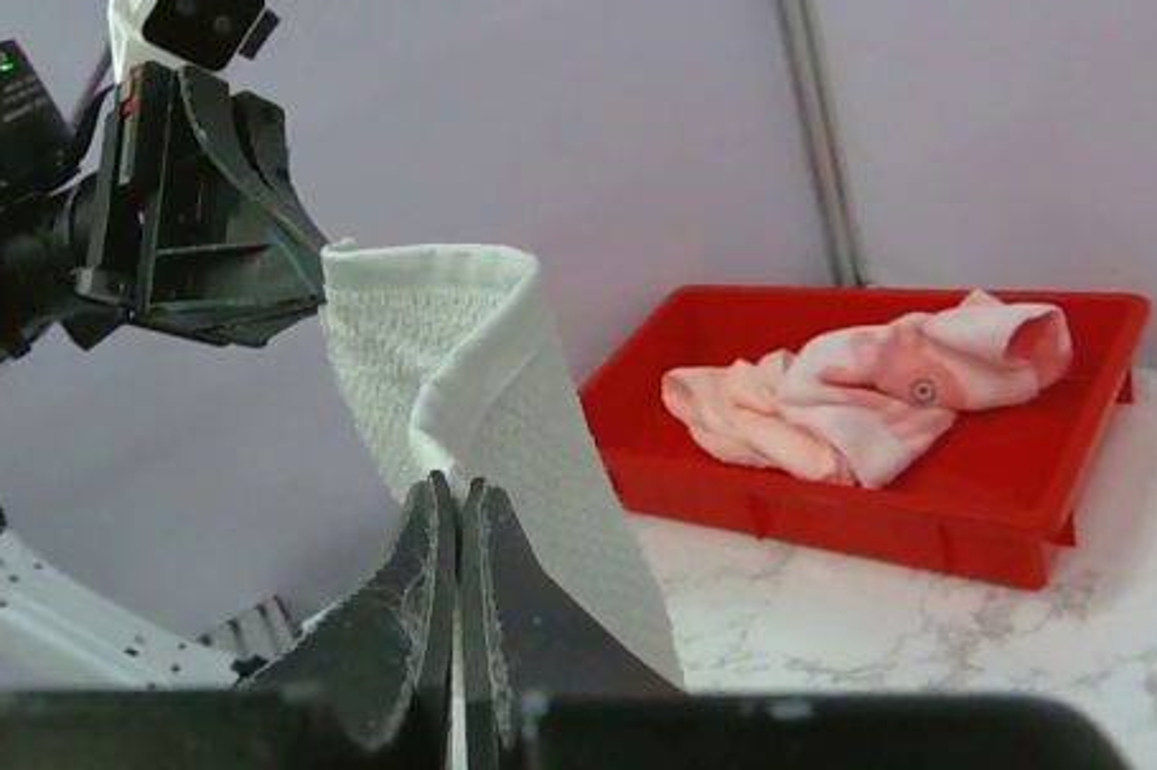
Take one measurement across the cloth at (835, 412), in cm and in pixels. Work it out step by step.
True span ≈ 30.4 cm
Edge pixels: (703, 446), (1070, 352)
Span in the image = √((1070 − 703)² + (446 − 352)²) = 379 px
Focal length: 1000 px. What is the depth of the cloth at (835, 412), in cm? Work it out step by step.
Depth = focal length × true span / span in the image = 1000 × 30.4 / 379 = 80.2 cm
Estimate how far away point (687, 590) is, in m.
0.79
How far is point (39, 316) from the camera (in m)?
0.46
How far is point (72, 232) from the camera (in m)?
0.41
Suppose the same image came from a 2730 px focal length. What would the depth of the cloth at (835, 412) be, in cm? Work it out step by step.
Depth = focal length × true span / span in the image = 2730 × 30.4 / 379 = 219.0 cm
